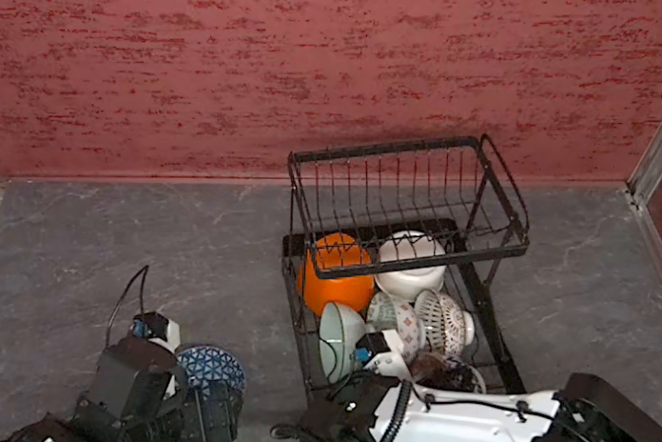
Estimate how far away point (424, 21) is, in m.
1.020
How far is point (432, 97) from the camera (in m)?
1.120
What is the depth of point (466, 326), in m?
0.950
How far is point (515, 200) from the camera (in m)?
0.855
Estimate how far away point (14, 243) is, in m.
1.157
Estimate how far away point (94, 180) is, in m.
1.254
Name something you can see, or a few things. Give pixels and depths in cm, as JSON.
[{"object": "orange square bowl", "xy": [358, 294], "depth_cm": 101.2}, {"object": "white lattice patterned bowl", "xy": [444, 329], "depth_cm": 92.2}, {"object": "black wire dish rack", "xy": [358, 214], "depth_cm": 92.7}]
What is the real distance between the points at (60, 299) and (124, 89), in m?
0.352
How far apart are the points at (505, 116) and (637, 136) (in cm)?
24.6
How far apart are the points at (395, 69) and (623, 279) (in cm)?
50.2
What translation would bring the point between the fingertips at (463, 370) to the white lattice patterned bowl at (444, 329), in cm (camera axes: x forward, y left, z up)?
6.9, 0.8, 4.3
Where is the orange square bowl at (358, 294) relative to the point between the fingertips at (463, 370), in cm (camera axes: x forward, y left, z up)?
15.9, 11.4, 8.3
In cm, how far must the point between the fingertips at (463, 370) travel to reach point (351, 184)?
28.0
